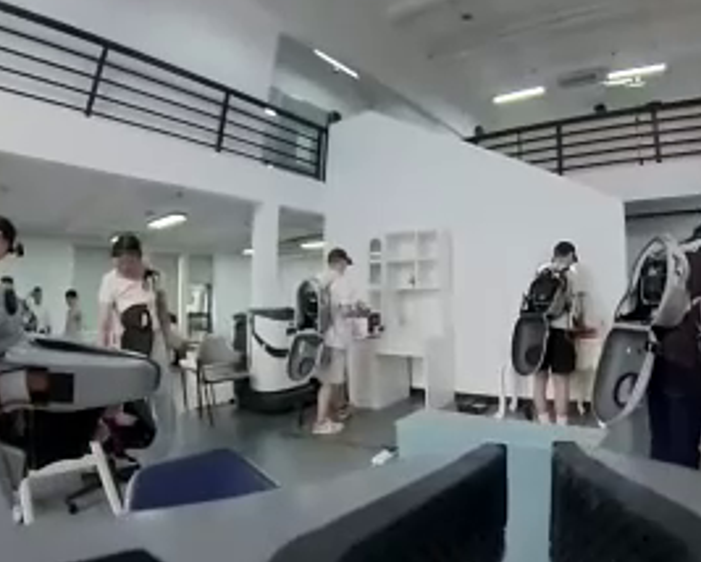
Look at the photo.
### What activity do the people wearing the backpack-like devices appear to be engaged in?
Working with items at furniture along the wall.

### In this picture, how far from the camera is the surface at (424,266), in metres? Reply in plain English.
Roughly 4.29 m.

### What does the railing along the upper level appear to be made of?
Dark painted metal.

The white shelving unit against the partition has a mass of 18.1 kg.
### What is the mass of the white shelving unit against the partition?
18.1 kg.

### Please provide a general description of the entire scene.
The photo shows a bright indoor space with white walls, ceiling lights and a railed upper level. Several people are standing around the room, some of them wearing bulky backpack-like equipment and facing furniture near a white partition. Chairs, a white shelving unit and dark padded shapes in the foreground are also visible.

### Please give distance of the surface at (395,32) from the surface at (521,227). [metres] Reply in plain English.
Close to 5.23 m.

